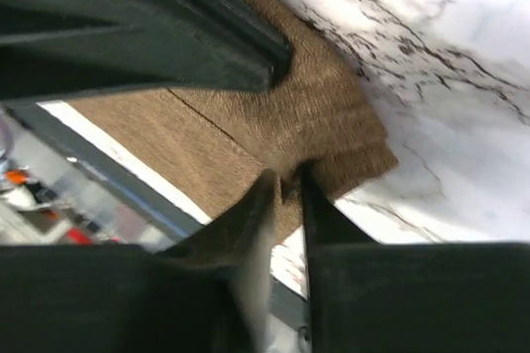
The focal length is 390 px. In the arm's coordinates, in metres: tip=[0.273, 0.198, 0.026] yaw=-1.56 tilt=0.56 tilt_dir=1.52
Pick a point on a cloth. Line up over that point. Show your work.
Cloth: at (209, 141)
Going straight down, the gripper lands at: (303, 158)
Error right in the image ≈ -0.042 m
Error up in the image ≈ -0.008 m, after correcting for the viewing angle (in raw pixels, the point is above the landing spot)
Image right, in the arm's axes = (cos(yaw), sin(yaw)) = (cos(-1.56), sin(-1.56)) = (0.011, -1.000)
Image up, in the arm's axes = (-sin(yaw), cos(yaw)) = (1.000, 0.011)
Move = error right * image right + error up * image up = -0.042 * (0.011, -1.000) + (-0.008) * (1.000, 0.011) = (-0.008, 0.042) m
Target = tip + move = (0.273, 0.198) + (-0.008, 0.042) = (0.265, 0.240) m
Length of the move = sqrt((-0.008)^2 + 0.042^2) = 0.043 m
Lined up before the move (within 0.02 m)? 0.043 >= 0.02, so no
